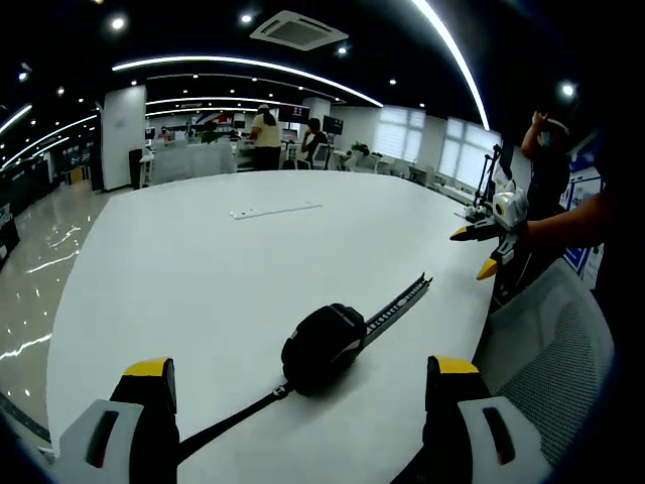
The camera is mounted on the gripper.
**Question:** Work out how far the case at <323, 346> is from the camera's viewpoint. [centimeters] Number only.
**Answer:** 16.4

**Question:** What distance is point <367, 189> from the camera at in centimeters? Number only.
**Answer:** 105.6

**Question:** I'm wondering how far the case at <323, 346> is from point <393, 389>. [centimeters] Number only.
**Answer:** 11.9

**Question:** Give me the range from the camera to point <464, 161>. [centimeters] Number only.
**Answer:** 423.5

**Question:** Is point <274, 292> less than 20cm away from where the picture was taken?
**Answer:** no

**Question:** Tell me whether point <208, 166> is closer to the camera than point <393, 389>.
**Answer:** no

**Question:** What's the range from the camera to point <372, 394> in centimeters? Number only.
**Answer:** 19.2

